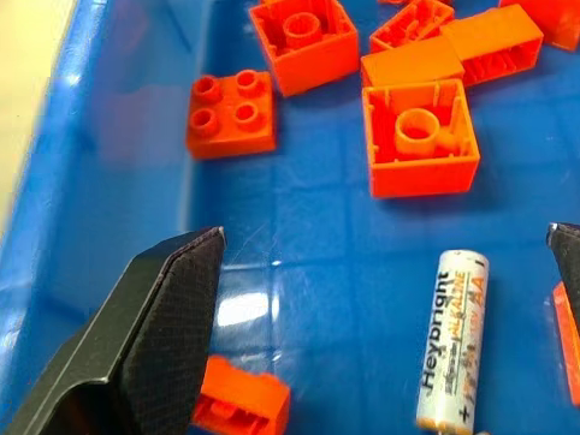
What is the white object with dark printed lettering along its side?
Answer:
It is a Heybright alkaline AA battery.
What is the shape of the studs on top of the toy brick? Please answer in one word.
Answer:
Round
Find the depth of the spot at (23, 275). Answer in mm. No need to be exact. Format: JSON
Answer:
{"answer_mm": 94}
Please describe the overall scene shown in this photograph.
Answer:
The photograph shows the inside of a blue container holding several bright orange-red toy building bricks and a single battery. Some bricks lie with their hollow undersides visible, while others show their studs. Dark gripper fingers intrude from the left and right edges of the view.
